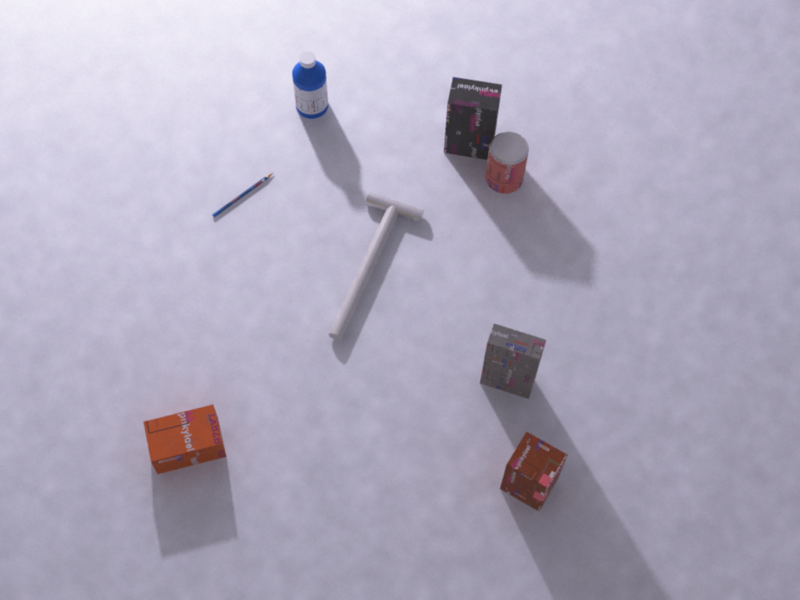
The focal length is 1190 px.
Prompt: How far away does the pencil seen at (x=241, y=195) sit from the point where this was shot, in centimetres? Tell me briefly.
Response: 228 cm from the camera.

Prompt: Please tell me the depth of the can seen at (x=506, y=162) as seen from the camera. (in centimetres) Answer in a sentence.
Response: That's 220 cm.

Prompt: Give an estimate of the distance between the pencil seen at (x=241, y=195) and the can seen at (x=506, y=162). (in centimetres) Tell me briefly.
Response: Roughly 51 cm.

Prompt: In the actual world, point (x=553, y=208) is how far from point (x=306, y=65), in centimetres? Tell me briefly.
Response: ~55 cm

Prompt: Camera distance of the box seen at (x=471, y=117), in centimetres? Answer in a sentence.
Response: I'd say 222 cm.

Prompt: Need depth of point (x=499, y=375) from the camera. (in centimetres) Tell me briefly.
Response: Looks like 206 cm.

